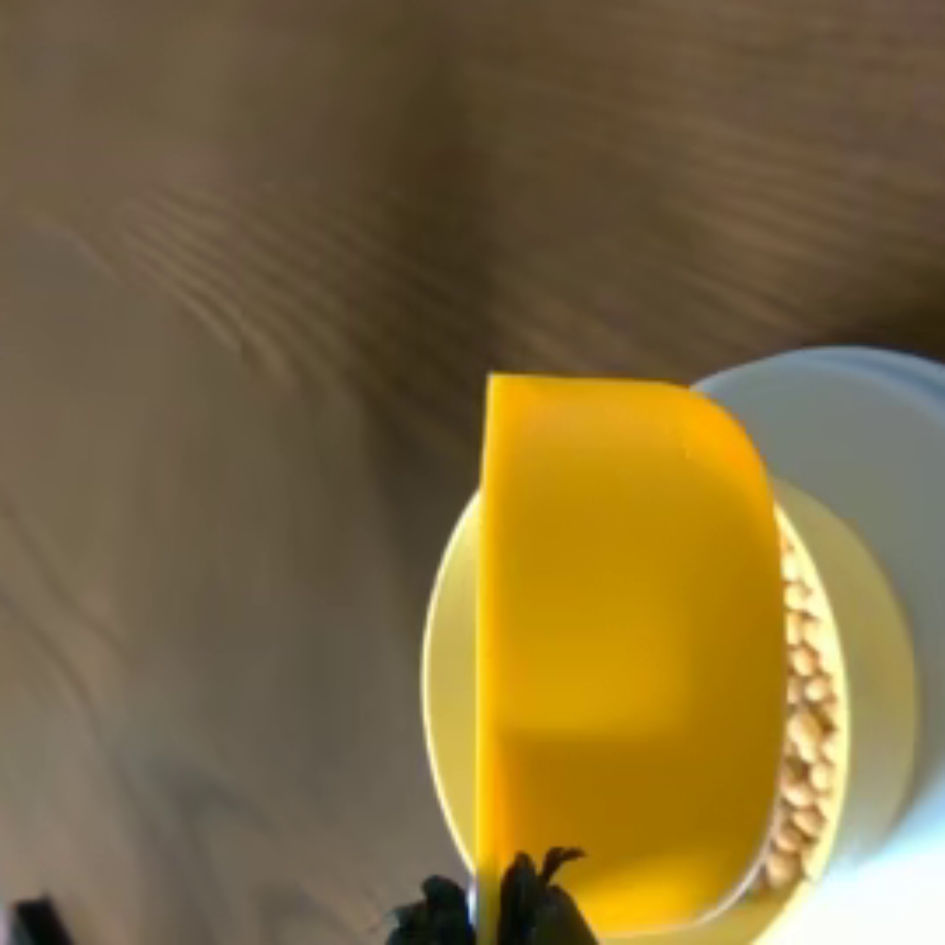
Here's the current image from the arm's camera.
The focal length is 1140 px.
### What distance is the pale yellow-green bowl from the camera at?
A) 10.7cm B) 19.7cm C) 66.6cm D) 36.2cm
B

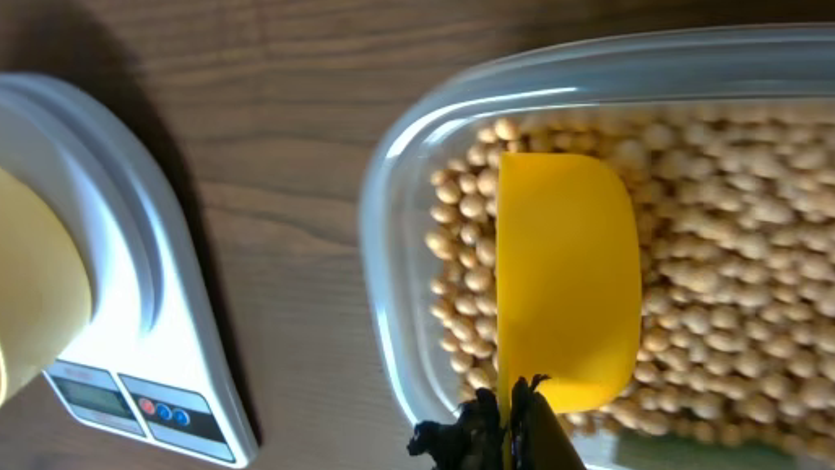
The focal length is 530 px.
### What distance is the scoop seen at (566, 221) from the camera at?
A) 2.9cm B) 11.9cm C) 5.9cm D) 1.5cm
B

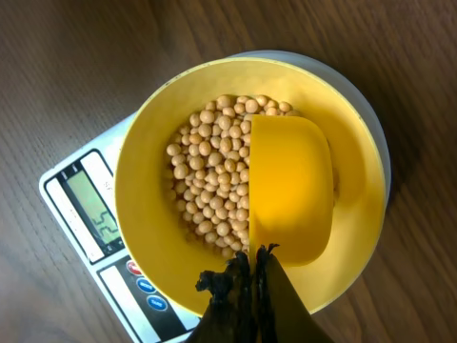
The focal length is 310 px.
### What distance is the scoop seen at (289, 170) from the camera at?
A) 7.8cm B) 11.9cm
B

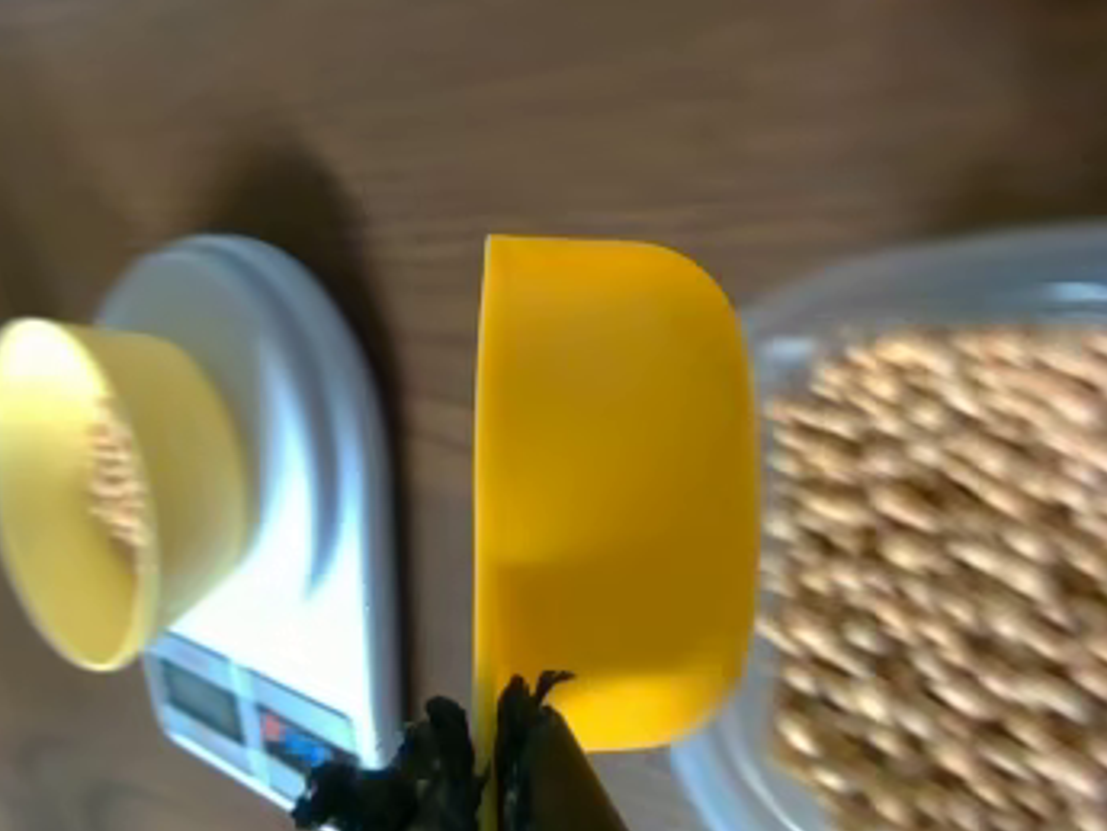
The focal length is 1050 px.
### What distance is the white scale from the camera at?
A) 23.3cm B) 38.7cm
B

